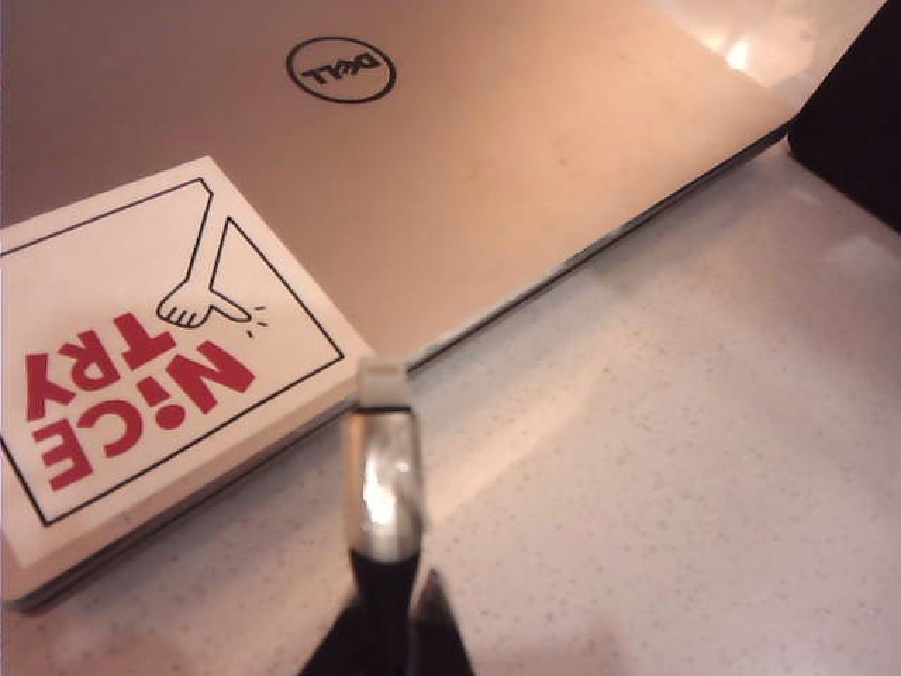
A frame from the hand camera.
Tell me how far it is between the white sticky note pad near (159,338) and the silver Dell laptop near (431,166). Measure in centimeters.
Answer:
10.4 cm
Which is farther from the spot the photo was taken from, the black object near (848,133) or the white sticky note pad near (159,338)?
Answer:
the black object
